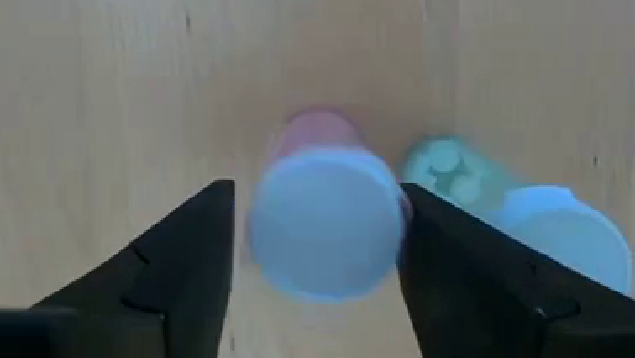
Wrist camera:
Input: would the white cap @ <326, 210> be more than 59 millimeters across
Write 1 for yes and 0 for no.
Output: 0
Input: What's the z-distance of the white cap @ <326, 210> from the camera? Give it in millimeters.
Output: ~90 millimeters.
